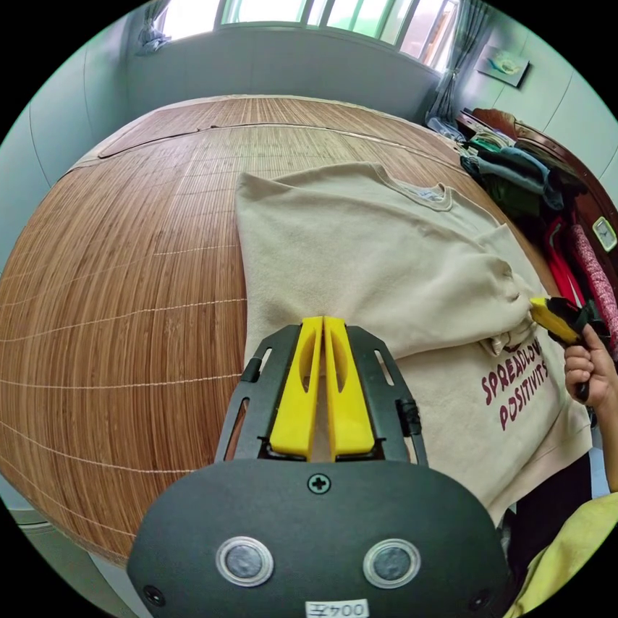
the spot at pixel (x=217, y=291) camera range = 7 in
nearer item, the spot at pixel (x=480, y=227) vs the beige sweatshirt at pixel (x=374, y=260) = the beige sweatshirt at pixel (x=374, y=260)
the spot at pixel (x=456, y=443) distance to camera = 5 in
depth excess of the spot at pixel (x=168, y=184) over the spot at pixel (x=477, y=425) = 4 in
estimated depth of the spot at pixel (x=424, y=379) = 6 in
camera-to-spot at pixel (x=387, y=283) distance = 8 in
